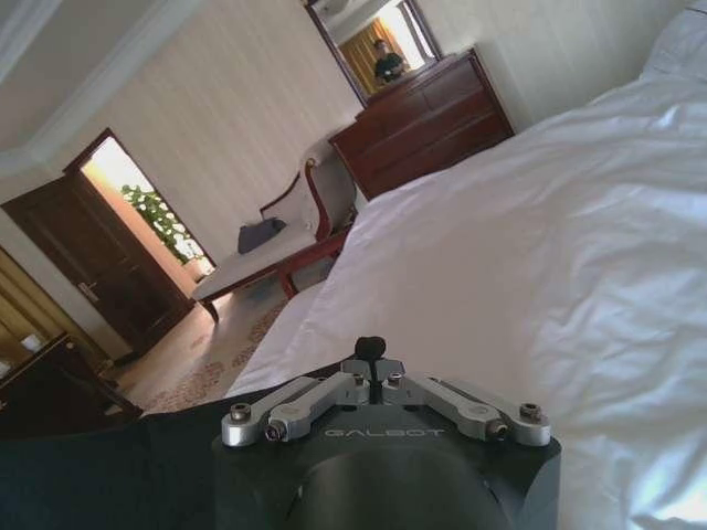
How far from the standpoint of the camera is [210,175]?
422.5cm

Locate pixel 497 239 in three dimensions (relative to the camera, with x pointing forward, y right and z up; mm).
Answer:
(910, 314, 62)

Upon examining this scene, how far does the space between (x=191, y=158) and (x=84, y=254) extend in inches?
63.62

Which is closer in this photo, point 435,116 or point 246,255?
point 435,116

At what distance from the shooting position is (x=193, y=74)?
147.44 inches

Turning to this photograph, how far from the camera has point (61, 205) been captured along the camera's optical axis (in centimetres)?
450.7

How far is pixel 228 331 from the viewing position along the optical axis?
12.137 ft

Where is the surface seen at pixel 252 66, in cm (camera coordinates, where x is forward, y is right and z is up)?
(356.8, -79.9, 167.7)

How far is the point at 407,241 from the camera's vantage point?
1183mm

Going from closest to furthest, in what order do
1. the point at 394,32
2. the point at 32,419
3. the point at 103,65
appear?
the point at 32,419, the point at 394,32, the point at 103,65

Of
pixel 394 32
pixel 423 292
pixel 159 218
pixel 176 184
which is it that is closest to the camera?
pixel 423 292

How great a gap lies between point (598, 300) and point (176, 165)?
434.9 centimetres

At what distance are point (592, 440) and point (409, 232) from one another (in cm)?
82.6

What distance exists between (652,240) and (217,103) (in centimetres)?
385.2

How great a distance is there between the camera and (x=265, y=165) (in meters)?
3.997

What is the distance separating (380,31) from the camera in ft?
10.316

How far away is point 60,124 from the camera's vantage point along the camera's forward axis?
4333 mm

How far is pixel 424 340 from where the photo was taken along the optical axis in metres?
0.752

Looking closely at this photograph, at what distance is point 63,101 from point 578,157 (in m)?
4.621

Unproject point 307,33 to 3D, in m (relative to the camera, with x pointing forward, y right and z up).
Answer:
(3.319, -0.317, 1.817)

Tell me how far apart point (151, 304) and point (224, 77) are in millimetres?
2692

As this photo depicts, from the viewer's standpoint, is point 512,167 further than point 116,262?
No

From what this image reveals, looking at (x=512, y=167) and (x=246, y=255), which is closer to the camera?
(x=512, y=167)
